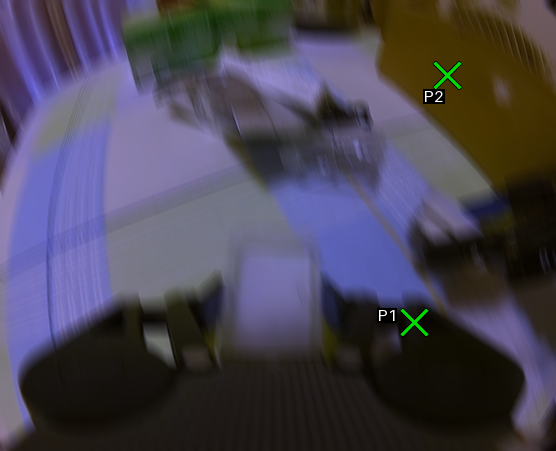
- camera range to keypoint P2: 22.2 cm
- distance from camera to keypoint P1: 6.9 cm
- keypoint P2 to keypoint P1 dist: 30.5 cm
